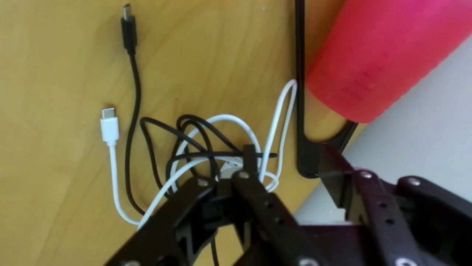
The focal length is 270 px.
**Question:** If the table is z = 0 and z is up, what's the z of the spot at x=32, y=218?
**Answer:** 0 inches

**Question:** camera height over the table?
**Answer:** 7 inches

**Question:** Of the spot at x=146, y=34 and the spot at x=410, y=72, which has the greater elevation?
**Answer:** the spot at x=410, y=72

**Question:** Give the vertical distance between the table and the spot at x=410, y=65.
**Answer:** 2 inches

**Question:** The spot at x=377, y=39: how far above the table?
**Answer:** 2 inches

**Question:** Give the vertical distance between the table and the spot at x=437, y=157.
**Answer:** 2 inches

